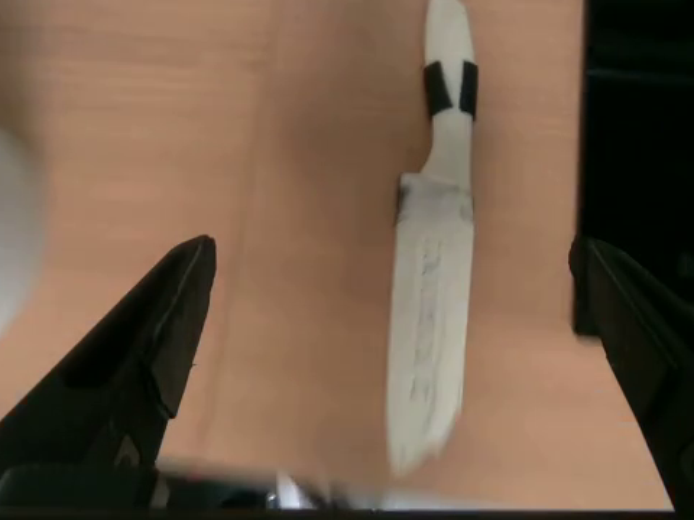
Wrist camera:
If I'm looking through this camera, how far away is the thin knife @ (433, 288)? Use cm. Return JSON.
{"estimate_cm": 25.4}

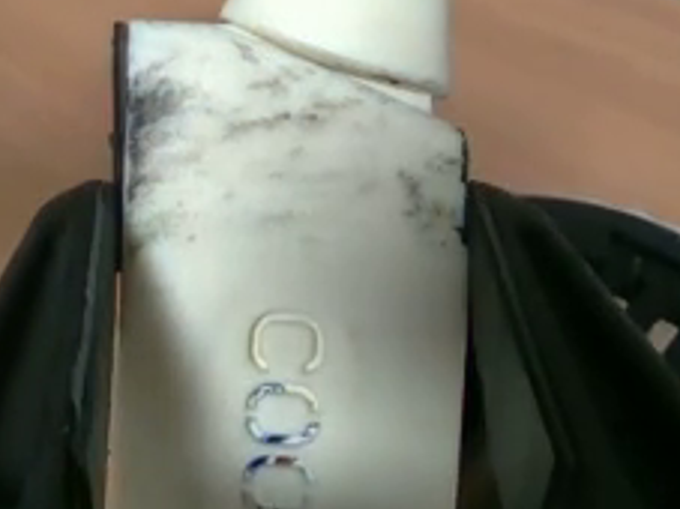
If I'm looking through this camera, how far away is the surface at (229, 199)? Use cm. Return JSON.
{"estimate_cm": 13.8}

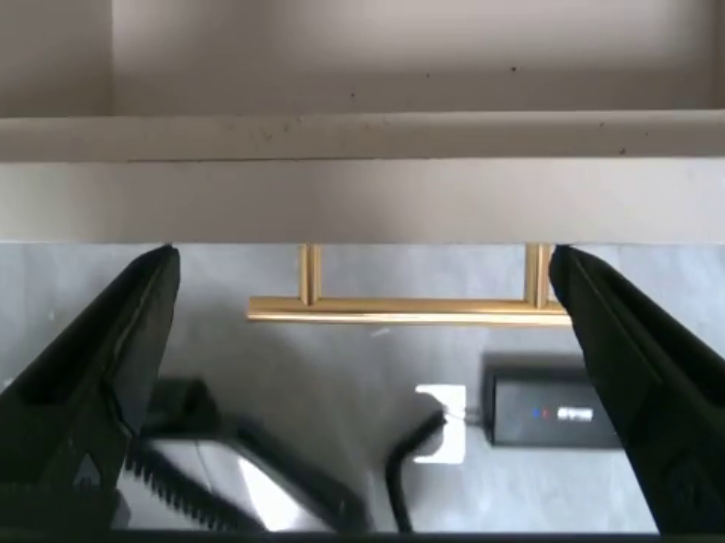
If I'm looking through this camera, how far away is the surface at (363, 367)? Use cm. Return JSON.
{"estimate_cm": 63.4}

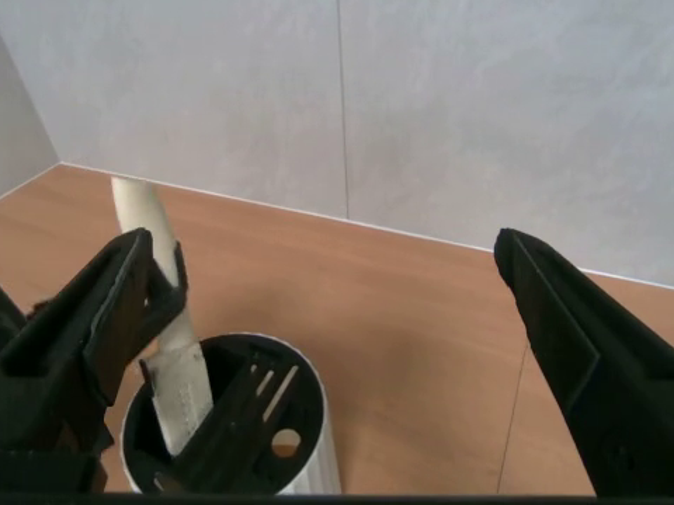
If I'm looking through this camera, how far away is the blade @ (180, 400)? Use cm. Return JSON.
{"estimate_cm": 31.1}

